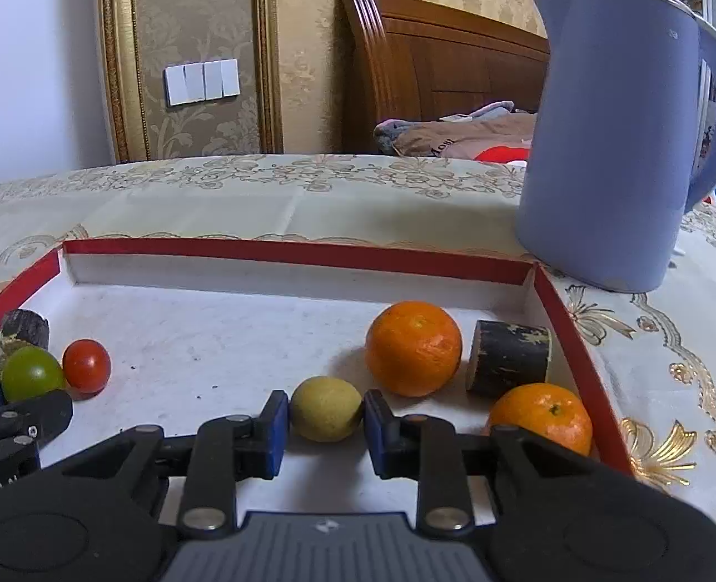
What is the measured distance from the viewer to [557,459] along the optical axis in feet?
0.24

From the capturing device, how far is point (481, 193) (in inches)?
16.47

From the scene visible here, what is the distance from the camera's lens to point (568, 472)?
2.77 inches

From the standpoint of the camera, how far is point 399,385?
169 mm

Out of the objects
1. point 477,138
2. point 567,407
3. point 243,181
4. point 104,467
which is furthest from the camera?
point 477,138

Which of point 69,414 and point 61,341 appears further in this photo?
point 61,341

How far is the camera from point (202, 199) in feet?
1.25

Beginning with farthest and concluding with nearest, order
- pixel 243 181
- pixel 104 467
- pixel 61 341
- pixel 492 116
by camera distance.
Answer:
1. pixel 492 116
2. pixel 243 181
3. pixel 61 341
4. pixel 104 467

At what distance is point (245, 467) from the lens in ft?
0.30

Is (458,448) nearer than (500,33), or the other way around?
(458,448)

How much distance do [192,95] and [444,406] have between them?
86.4 centimetres

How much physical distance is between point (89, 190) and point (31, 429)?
0.43 metres

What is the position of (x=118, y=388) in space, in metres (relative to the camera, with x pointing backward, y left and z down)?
(-0.175, 0.117, 0.048)

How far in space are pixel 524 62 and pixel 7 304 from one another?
1845mm

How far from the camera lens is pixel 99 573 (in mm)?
37

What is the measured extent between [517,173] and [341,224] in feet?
0.93

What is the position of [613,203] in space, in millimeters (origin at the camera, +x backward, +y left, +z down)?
(-248, -181, -62)

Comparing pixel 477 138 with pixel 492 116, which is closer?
pixel 477 138

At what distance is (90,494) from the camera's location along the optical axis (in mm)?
52

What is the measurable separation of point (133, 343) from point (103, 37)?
760 mm

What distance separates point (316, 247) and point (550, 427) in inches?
6.03

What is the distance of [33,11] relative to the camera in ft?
1.66

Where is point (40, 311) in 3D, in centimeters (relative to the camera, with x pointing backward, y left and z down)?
(-21.3, 20.7, 1.3)
